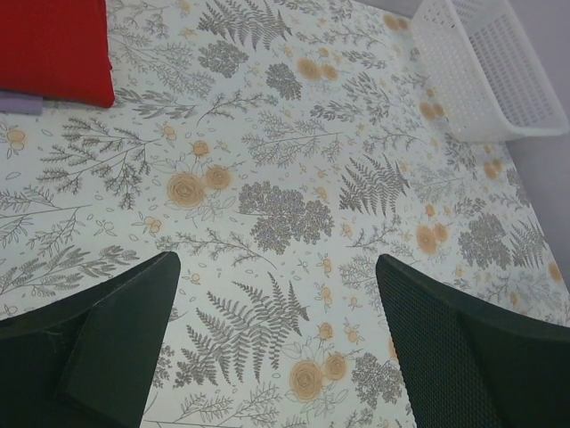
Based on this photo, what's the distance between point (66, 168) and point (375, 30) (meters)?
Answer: approx. 0.590 m
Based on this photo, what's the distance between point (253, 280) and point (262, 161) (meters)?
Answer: approx. 0.147 m
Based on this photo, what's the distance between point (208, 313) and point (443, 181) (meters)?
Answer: approx. 0.467 m
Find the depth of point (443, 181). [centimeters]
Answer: approx. 60.2 cm
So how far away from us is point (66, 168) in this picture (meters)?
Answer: approx. 0.321 m
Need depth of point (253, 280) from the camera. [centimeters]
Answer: approx. 37.4 cm
